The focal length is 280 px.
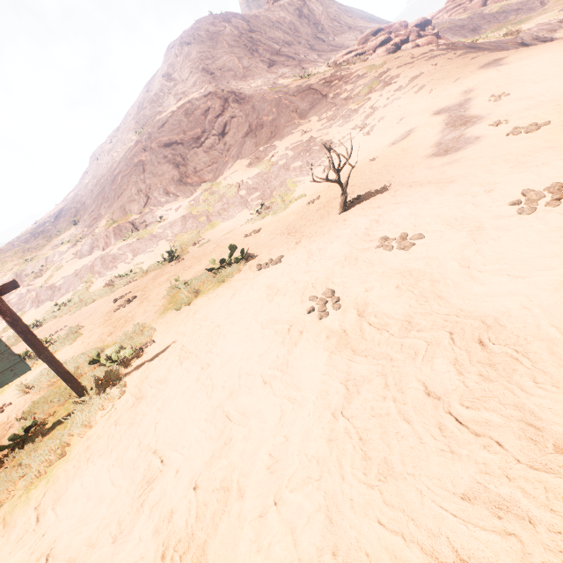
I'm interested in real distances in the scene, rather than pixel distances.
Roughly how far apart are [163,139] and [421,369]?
94.3 ft

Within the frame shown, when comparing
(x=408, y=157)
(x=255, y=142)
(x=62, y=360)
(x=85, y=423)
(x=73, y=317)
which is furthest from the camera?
(x=255, y=142)

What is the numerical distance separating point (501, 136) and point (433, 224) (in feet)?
17.1

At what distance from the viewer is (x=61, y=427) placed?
14.1 ft

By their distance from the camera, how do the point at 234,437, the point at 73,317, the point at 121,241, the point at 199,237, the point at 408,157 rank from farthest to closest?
the point at 121,241 > the point at 199,237 > the point at 73,317 > the point at 408,157 > the point at 234,437

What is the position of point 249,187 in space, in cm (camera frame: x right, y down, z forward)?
(-199, -581, 1745)

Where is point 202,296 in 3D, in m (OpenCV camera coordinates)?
(-1.94, 0.38, 6.94)

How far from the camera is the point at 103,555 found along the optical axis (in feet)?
7.27

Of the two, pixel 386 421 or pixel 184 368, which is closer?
pixel 386 421

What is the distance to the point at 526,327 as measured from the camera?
236 centimetres

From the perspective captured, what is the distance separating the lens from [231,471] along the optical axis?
2.38m

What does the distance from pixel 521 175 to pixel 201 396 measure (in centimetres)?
642

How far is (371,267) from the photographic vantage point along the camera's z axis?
4.47m

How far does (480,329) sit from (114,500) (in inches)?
147

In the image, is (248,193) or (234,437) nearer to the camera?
(234,437)

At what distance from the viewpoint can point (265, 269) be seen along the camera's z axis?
6676mm

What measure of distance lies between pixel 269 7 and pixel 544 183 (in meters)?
71.5

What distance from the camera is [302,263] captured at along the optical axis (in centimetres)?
597

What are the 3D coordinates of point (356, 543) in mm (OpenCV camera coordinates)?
(433, 1508, 1622)

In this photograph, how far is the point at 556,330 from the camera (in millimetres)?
2209

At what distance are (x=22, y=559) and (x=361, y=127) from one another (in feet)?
60.5

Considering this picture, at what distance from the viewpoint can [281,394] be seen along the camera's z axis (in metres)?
2.93

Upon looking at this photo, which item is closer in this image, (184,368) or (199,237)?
(184,368)
